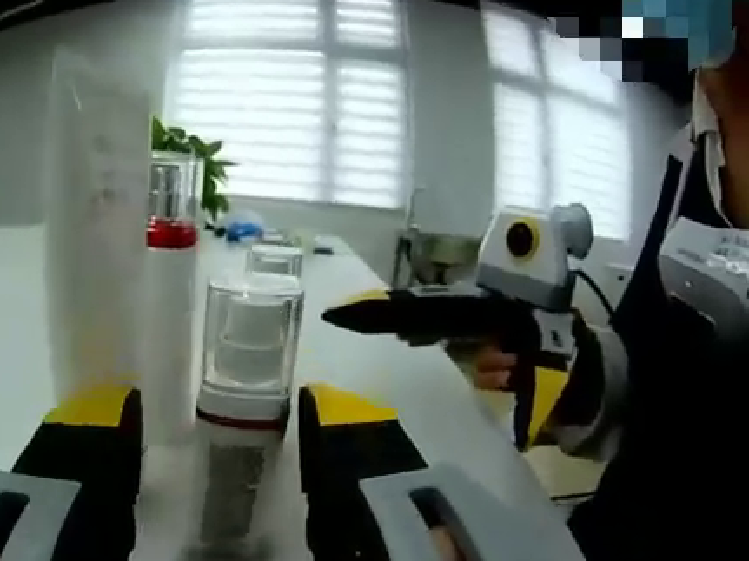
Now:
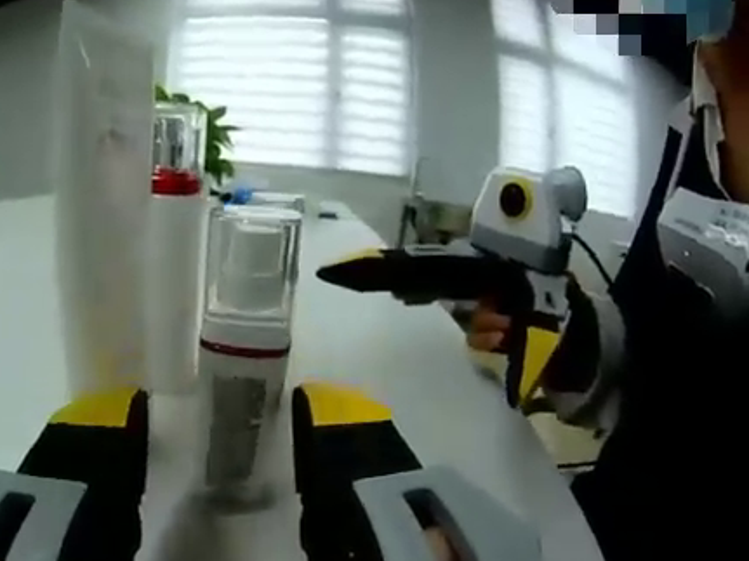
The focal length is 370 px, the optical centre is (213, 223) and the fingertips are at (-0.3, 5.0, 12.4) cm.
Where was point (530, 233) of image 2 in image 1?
[537, 272]
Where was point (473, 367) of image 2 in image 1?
[477, 407]
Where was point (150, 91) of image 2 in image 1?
[146, 139]
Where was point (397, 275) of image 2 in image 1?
[401, 315]
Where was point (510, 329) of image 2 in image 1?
[516, 366]
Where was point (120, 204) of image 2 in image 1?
[114, 249]
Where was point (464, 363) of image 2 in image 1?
[469, 403]
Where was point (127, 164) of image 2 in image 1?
[122, 215]
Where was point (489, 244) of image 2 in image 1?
[495, 283]
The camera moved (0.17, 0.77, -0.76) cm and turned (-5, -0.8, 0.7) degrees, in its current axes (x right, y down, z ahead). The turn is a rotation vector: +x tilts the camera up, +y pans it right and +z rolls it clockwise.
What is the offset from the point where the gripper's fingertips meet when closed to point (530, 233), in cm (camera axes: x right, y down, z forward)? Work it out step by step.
Same point in image 1: (537, 272)
Lens distortion: too large to triangulate
Depth ~ 17.7 cm
Right of the camera ~ 21.0 cm
Down from the camera ~ 0.7 cm
Offset = (right, down, depth) - fingertips = (21.0, 0.7, 17.7) - (-0.3, 5.0, 12.4) = (21.3, -4.3, 5.3) cm
If I closed now, would that point be between the fingertips? no
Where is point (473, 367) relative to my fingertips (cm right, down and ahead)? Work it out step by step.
Same point in image 1: (477, 407)
Lens distortion: too large to triangulate
Depth ~ 23.0 cm
Right of the camera ~ 21.3 cm
Down from the camera ~ 11.8 cm
Offset = (right, down, depth) - fingertips = (21.3, 11.8, 23.0) - (-0.3, 5.0, 12.4) = (21.6, 6.8, 10.6) cm
If I closed now, would that point be between the fingertips? no
